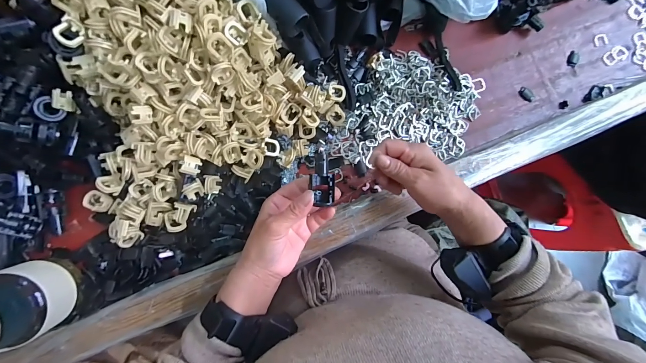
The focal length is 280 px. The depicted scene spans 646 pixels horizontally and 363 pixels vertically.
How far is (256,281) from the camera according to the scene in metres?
0.29

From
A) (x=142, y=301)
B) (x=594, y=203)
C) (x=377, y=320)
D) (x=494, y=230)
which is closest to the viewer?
(x=377, y=320)

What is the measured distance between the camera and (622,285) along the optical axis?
110.3cm

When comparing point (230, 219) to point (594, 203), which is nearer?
point (230, 219)

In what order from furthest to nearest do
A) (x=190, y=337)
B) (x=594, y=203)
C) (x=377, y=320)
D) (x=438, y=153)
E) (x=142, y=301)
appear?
(x=594, y=203) → (x=438, y=153) → (x=142, y=301) → (x=190, y=337) → (x=377, y=320)

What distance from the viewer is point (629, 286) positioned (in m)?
1.09

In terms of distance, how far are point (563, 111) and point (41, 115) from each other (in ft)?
2.23

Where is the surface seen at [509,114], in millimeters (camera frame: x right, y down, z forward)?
(274, -99, 414)

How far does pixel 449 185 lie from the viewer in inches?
11.33

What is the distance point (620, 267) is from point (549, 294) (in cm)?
130.4

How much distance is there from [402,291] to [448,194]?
6.07 inches

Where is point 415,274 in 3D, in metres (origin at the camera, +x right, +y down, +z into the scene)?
(0.132, 0.132, 0.399)

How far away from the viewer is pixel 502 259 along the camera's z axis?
0.30 meters

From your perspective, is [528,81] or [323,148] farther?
[528,81]

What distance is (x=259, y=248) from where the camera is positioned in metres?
0.28

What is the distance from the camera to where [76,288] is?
325mm

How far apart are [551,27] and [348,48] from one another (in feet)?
1.05

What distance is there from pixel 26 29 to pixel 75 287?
0.28 meters

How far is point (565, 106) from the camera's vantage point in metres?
0.43

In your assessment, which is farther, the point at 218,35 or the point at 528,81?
the point at 528,81

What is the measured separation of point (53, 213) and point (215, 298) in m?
0.23

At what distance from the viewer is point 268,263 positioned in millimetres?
283

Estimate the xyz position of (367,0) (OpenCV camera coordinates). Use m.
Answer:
(0.052, -0.214, 0.331)
